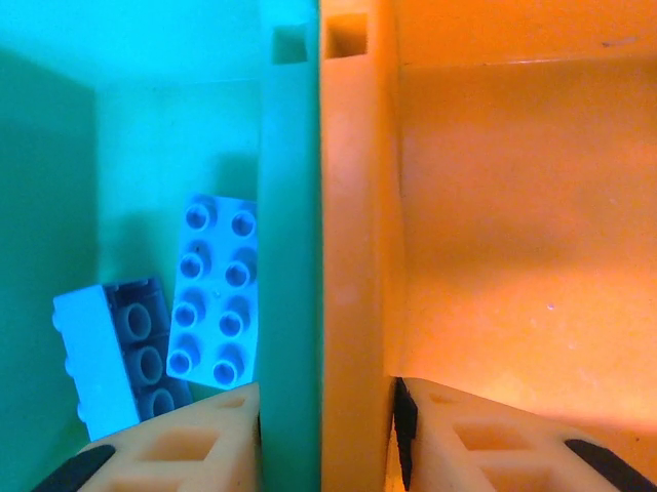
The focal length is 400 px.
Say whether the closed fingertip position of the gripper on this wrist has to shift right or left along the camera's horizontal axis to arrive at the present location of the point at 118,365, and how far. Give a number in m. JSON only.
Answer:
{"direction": "left", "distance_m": 0.069}

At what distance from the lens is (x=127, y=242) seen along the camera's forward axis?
6.40 inches

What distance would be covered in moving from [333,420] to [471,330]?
0.277 feet

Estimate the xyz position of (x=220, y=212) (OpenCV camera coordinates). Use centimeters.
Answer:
(-3.7, -1.1, 13.3)

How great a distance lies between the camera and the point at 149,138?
161 millimetres

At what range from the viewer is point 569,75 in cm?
12.7

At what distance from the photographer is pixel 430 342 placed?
137 mm

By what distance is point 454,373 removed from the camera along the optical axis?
0.135 meters

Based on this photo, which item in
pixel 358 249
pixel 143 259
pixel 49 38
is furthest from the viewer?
pixel 143 259

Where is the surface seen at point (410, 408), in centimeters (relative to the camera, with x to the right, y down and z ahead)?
(1.5, 3.2, 7.7)

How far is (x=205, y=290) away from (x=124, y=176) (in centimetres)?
7.1

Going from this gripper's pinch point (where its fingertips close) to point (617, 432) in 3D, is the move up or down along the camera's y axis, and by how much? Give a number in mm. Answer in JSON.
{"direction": "down", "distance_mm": 24}

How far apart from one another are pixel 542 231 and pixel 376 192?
0.092 m

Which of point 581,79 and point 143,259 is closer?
point 581,79

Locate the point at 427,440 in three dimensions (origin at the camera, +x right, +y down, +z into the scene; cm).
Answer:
(1.6, 3.3, 6.7)

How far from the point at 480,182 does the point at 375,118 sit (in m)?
0.082

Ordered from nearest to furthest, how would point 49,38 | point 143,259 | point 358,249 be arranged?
point 358,249 → point 49,38 → point 143,259

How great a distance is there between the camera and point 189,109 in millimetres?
158

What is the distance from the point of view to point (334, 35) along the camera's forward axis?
0.069m

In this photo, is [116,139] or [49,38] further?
[116,139]

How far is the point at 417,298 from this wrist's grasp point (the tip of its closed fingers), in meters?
0.055

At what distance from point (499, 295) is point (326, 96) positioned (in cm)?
9.8

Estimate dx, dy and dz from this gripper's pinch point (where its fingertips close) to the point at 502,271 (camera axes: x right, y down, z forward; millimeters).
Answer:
(56, -27, 41)

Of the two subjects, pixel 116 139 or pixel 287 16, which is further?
pixel 116 139

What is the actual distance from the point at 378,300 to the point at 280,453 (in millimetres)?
31

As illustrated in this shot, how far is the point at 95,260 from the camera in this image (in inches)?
6.43

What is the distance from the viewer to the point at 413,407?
0.076 meters
